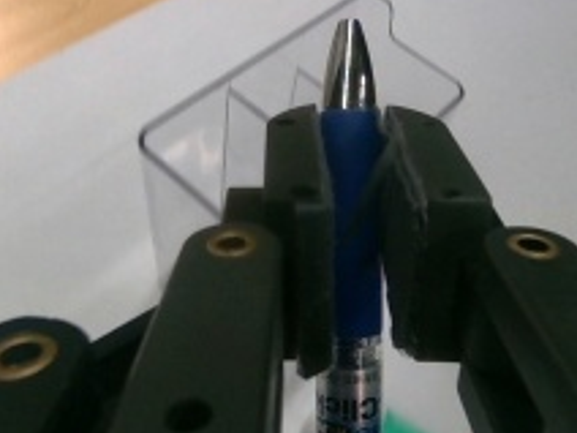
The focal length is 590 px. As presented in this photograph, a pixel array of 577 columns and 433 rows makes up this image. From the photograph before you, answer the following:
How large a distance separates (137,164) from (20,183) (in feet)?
0.186

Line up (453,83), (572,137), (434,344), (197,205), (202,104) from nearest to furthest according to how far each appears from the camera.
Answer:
(434,344)
(197,205)
(202,104)
(453,83)
(572,137)

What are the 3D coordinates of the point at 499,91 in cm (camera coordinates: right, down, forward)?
(13.7, -8.1, 37.8)

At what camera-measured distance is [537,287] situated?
70 millimetres

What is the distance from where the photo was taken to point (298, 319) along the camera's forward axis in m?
0.086

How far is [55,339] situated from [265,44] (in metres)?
0.331

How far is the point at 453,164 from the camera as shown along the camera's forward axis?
92 mm

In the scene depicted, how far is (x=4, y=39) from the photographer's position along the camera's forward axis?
0.372 m

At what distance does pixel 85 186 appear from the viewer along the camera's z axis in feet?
0.982

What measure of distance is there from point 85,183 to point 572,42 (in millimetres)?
346

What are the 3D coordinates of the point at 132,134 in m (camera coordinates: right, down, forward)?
(-0.084, -0.044, 0.321)

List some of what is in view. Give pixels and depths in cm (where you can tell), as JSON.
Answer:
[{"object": "clear organiser", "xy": [210, 140]}, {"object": "blue pen", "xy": [355, 202], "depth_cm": 10.6}]

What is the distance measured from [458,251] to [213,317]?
0.124 ft

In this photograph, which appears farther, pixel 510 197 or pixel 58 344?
pixel 510 197

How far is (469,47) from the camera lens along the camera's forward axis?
15.65 inches

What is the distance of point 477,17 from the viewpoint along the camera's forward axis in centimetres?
41.6

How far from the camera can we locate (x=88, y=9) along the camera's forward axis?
0.397 metres
